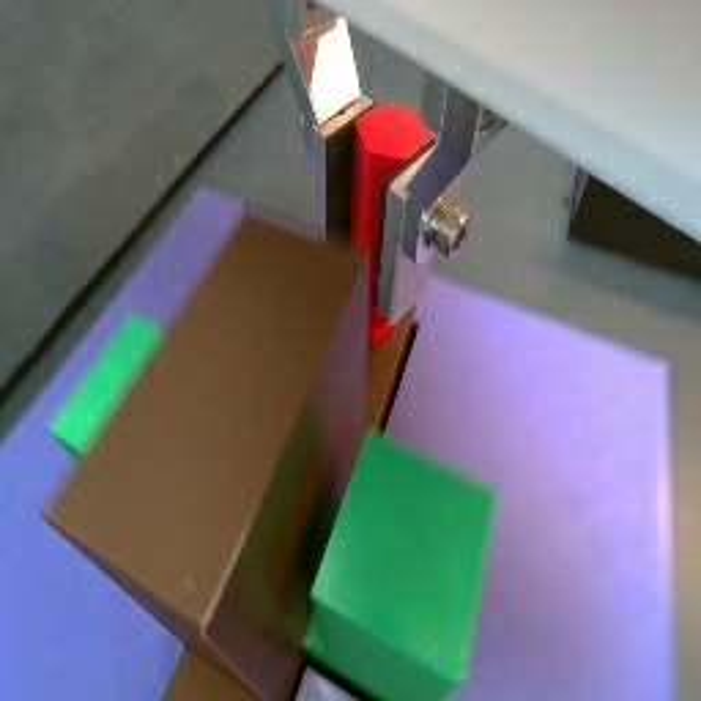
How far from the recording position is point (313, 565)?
0.107m

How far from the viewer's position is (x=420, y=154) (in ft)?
0.399

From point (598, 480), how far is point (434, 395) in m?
0.061

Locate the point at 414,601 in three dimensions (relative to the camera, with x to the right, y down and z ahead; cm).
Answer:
(1.4, 3.6, 8.2)

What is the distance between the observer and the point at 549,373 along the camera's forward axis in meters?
0.171

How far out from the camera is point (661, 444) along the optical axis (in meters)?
0.155

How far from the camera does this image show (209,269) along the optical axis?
8.9 cm

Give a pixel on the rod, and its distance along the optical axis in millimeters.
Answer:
(381, 171), 123 millimeters

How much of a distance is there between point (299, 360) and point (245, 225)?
3.1 centimetres

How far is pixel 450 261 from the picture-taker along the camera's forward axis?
280mm

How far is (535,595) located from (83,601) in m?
0.142

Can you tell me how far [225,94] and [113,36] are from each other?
3.39 inches

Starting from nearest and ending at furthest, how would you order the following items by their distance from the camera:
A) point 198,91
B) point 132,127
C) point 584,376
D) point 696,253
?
point 584,376
point 696,253
point 132,127
point 198,91

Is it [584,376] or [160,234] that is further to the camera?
[160,234]

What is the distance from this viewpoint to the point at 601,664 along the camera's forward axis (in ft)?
0.404

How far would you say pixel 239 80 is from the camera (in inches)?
14.39

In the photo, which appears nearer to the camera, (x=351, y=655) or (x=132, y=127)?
(x=351, y=655)

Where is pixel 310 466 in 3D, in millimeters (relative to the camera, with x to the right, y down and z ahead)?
(-6, 17, 86)
